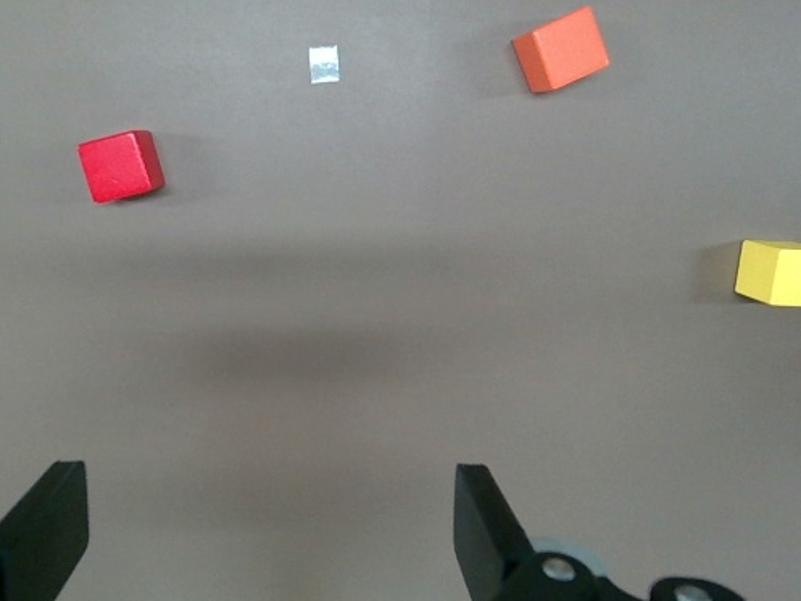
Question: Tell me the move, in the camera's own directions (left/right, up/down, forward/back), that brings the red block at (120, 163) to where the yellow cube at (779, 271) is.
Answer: Right: 54.7 centimeters, down: 8.7 centimeters and forward: 2.7 centimeters.

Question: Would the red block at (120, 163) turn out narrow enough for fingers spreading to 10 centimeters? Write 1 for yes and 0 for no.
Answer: 1

